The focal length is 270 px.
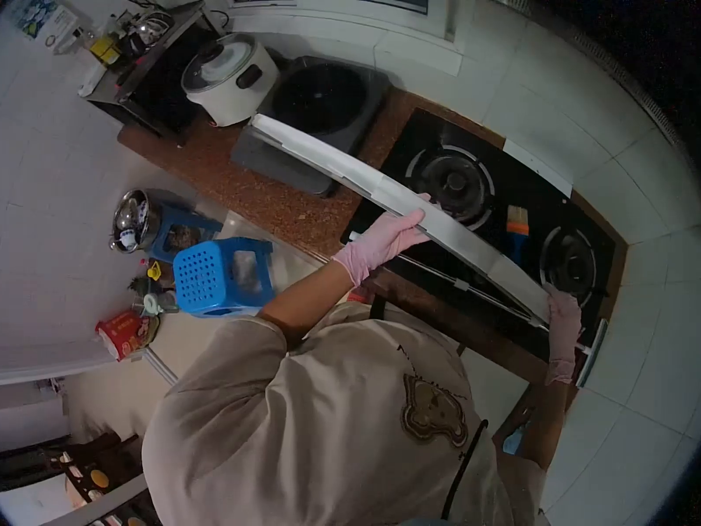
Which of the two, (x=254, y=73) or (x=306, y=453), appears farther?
(x=254, y=73)

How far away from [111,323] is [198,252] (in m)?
0.854

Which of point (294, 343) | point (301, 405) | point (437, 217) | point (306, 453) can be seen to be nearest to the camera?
point (306, 453)

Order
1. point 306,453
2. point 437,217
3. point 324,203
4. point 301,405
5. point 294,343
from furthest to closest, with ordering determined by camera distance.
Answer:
point 324,203
point 437,217
point 294,343
point 301,405
point 306,453

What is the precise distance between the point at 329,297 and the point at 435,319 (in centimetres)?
32.3

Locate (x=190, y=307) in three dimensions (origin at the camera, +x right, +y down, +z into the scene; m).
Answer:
(-0.694, 0.199, 1.012)

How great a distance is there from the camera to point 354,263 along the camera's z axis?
45.9cm

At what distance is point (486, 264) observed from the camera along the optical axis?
459 mm

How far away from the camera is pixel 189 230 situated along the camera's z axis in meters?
1.388

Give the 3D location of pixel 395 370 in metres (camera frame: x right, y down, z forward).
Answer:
(0.047, 0.109, 0.258)

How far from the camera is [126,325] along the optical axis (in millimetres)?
1137

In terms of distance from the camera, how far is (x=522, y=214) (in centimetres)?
56.2

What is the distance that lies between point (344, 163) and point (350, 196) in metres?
0.127

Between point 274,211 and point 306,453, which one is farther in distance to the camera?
point 274,211

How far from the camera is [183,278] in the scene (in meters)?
0.995

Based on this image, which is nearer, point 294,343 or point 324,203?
point 294,343

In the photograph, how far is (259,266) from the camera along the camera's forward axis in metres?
1.284

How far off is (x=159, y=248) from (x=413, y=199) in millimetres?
1285

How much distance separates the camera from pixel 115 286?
114.5cm

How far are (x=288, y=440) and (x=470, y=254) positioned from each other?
0.429 meters

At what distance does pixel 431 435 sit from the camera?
0.204 meters

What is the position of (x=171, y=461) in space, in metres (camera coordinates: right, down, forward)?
(-0.108, 0.126, 0.105)

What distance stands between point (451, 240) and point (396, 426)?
35.7 centimetres
